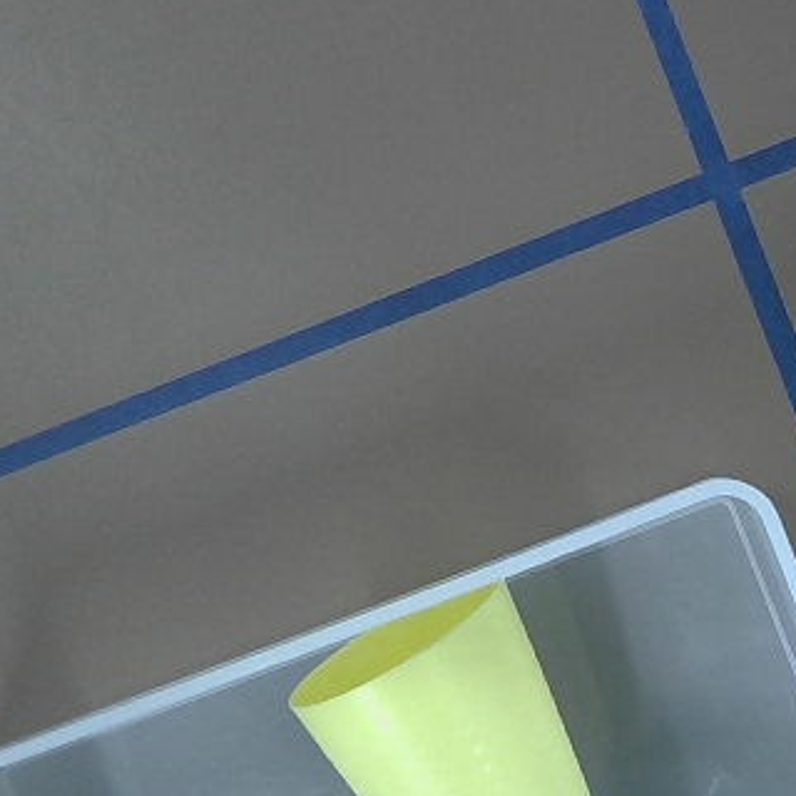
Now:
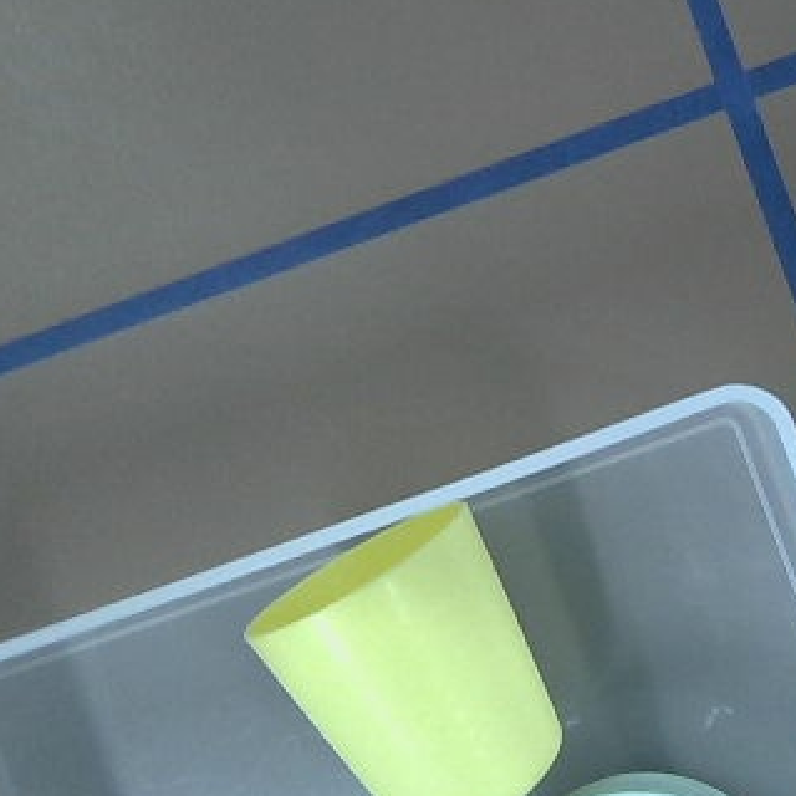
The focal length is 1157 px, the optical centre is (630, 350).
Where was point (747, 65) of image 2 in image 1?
[732, 156]
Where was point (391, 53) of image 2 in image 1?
[393, 153]
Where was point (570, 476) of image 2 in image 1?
[573, 556]
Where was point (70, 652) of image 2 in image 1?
[94, 736]
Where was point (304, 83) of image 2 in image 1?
[311, 183]
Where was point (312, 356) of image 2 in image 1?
[322, 445]
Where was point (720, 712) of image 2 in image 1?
[723, 785]
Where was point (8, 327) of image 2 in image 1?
[32, 421]
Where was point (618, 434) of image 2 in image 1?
[611, 529]
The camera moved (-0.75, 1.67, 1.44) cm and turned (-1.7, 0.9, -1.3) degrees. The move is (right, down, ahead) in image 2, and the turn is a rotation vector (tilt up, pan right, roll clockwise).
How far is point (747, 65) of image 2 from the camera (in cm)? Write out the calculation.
Match in image 1: (732, 156)
Lens distortion: small
Without the rotation = (732, 156) rotated by (1.7, -0.9, 1.3) degrees = (719, 123)
Parallax in y = 123 − 65 = 58 px
Pixels from centre = 123 − 350 = -227 px
Depth = (focal length × move down − pixels from centre × move ahead) / parallax = (1157 × 1.67 − (-227) × 1.44) / 58 = (1932.19 − (-326.88)) / 58 = 2259.07 / 58 = 38.9 cm
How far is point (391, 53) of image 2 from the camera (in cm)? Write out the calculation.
Match in image 1: (393, 153)
Lens distortion: small
Without the rotation = (393, 153) rotated by (1.7, -0.9, 1.3) degrees = (378, 111)
Parallax in y = 111 − 53 = 58 px
Pixels from centre = 111 − 350 = -239 px
Depth = (focal length × move down − pixels from centre × move ahead) / parallax = (1157 × 1.67 − (-239) × 1.44) / 58 = (1932.19 − (-344.16)) / 58 = 2276.35 / 58 = 39.2 cm
